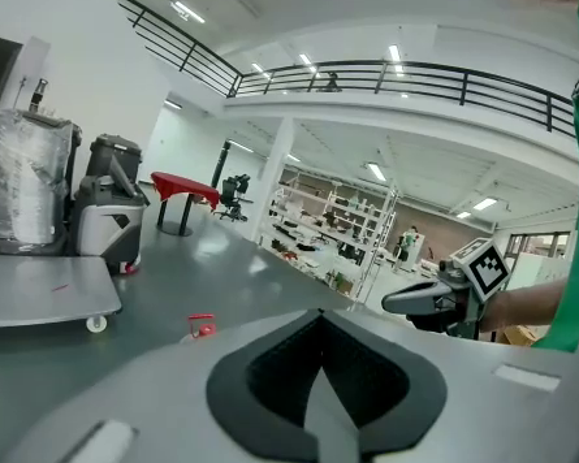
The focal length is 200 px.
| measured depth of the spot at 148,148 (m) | 4.50 |
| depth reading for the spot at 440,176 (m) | 3.38 |
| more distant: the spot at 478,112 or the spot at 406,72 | spot at 406,72 |
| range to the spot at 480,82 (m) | 1.53 |
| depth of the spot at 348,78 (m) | 2.69 |
